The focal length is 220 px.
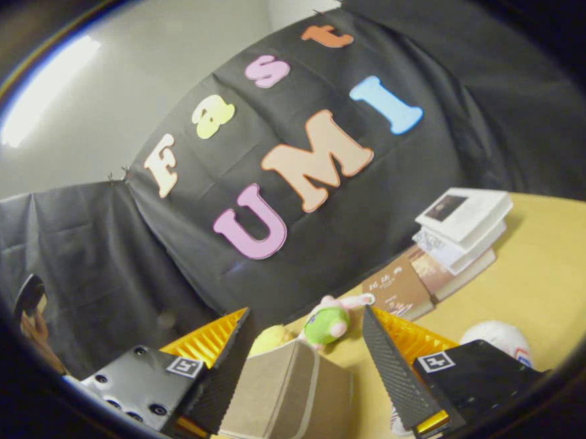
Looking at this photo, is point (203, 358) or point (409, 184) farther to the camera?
point (409, 184)

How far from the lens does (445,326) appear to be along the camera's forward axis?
0.959 feet

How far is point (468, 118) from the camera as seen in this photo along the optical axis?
22.85 inches

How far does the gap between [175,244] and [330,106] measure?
1134 millimetres

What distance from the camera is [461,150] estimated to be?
2.073 ft

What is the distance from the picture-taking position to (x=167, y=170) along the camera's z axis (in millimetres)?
1096

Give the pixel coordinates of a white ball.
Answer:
[495,337]

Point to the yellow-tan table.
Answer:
(552, 277)

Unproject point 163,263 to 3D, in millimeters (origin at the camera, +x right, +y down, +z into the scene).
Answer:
(-737, 273, 1054)

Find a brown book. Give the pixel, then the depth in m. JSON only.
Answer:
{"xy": [401, 287], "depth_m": 0.480}

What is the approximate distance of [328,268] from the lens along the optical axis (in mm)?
910

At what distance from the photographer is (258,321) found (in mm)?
1033

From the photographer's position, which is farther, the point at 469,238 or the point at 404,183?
the point at 404,183

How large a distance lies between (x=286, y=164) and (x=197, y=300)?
0.917 meters

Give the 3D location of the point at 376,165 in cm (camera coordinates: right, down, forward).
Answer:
(31.7, -24.2, 77.8)

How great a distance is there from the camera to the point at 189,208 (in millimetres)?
1084

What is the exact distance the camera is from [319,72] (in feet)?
2.518

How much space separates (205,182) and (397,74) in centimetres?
107.9

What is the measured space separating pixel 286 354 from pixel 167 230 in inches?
44.18

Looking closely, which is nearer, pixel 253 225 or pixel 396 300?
pixel 396 300
